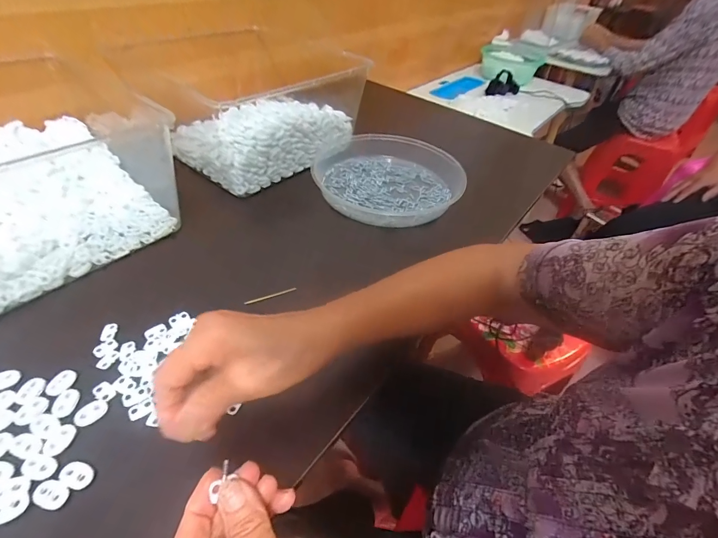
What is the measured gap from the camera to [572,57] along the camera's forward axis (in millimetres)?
1473

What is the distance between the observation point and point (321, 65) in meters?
1.159

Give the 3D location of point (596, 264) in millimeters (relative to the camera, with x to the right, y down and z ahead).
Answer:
(167, -3, 247)

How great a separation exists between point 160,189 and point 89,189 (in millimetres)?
91

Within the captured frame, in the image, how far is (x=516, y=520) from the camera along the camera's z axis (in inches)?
10.86

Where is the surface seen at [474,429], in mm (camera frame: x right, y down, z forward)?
(146, 202, 443)

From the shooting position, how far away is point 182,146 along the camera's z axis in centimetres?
54.8

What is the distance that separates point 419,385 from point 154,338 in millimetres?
384

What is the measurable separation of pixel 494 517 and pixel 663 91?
191.8 centimetres

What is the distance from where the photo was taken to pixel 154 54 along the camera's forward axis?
0.601 metres

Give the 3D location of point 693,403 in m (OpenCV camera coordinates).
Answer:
(0.179, 0.072, 0.188)

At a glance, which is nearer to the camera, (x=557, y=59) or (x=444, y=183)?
(x=444, y=183)

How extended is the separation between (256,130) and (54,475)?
16.52 inches

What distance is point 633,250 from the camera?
23.4 cm

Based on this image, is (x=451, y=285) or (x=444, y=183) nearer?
(x=451, y=285)

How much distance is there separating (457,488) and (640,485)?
7.17 inches

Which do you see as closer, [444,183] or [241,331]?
[241,331]

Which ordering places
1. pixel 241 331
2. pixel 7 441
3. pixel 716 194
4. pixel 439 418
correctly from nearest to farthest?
pixel 241 331 < pixel 7 441 < pixel 439 418 < pixel 716 194

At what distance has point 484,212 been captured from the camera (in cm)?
86.5

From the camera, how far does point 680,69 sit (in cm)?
141.1

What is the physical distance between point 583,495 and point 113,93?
0.768 meters

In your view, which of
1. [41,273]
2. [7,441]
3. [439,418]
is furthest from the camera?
[439,418]

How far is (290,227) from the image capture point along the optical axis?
0.496 meters
